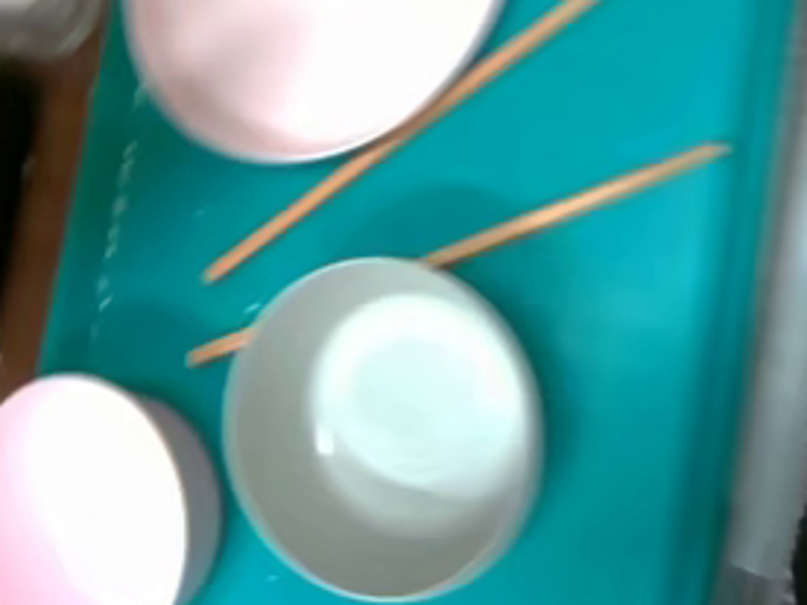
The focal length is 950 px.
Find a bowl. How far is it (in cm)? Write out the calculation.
Pixel: (384, 413)
Edges: (383, 261), (383, 600)
Span in the image = 600 - 261 = 339 px
Physical span: about 12.3 cm
Distance from the camera = focal length * physical span / span in the image = 950 * 12.3 / 339 = 34.5 cm
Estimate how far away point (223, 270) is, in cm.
42.6
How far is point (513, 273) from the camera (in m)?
0.373
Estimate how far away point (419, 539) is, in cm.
35.8
